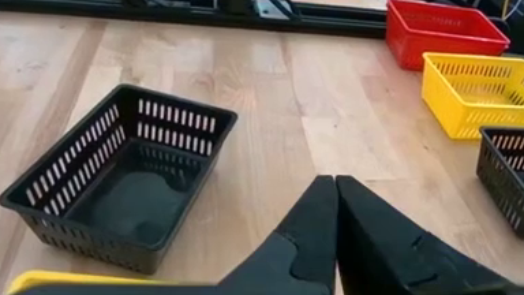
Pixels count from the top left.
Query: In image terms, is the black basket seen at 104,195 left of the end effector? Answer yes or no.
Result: yes
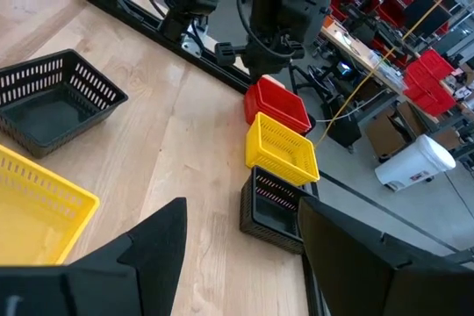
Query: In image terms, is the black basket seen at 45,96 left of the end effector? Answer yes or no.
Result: yes
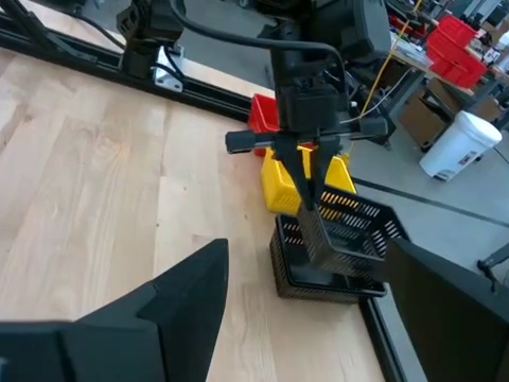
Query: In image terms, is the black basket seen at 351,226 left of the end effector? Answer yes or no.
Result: no
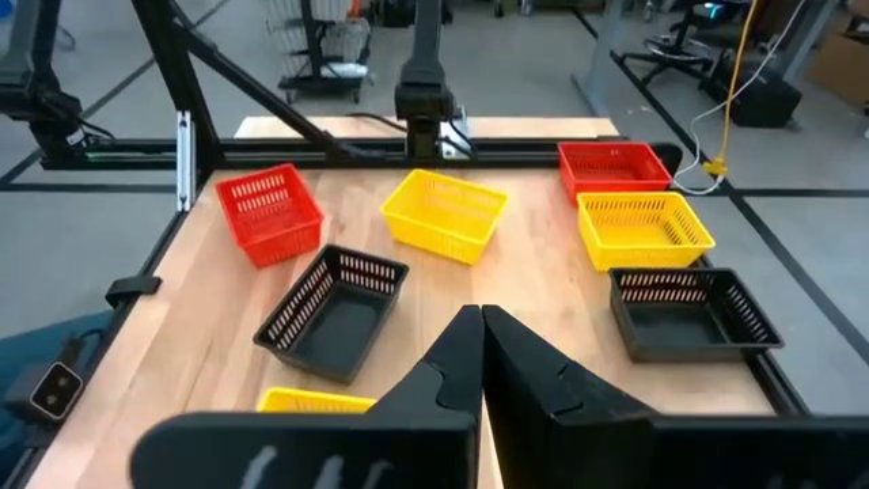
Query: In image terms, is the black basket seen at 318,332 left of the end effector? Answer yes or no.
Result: yes
